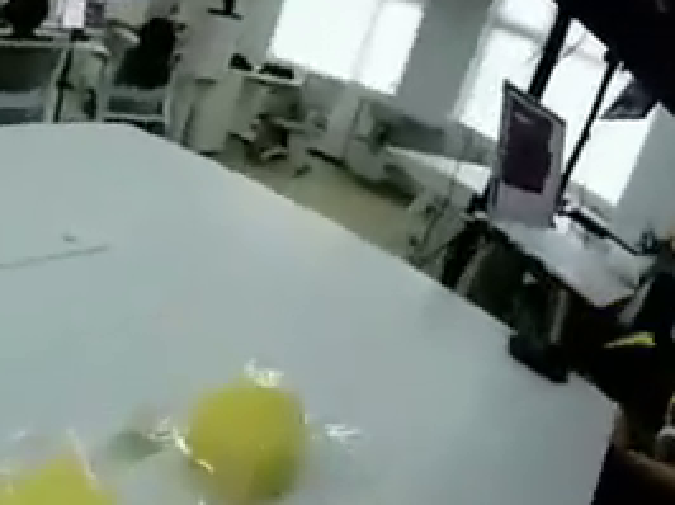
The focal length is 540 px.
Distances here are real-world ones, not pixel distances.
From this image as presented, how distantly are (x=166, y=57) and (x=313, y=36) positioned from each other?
9.259 feet

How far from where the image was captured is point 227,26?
11.105 ft

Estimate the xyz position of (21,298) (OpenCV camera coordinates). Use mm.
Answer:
(-280, 30, 422)

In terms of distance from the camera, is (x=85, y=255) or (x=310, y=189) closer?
(x=85, y=255)

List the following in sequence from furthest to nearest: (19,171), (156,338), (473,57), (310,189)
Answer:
(473,57), (310,189), (19,171), (156,338)

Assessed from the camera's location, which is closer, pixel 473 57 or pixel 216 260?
pixel 216 260

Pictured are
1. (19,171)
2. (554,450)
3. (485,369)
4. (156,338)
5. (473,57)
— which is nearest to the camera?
(156,338)

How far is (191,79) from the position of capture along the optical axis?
11.258 ft

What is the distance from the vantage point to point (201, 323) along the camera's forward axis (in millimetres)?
485

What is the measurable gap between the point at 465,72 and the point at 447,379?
467.6 cm

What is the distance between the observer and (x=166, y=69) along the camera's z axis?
2952 millimetres

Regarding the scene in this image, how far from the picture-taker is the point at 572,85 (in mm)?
4273

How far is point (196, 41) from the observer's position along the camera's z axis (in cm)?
330.8

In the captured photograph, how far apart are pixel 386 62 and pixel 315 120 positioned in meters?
1.067

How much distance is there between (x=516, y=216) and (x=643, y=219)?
3.657 m

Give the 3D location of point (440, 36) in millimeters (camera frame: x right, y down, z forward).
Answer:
(1023, -2084, 4800)

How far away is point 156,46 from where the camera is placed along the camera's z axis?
2.789m

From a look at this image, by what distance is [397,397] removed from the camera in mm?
490

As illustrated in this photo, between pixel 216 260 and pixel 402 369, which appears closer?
pixel 402 369

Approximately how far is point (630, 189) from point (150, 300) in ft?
14.290

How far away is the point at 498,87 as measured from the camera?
4.592m

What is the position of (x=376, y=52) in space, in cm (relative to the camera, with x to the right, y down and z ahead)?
(44.2, -199.9, 508.2)

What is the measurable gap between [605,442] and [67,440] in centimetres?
58.7
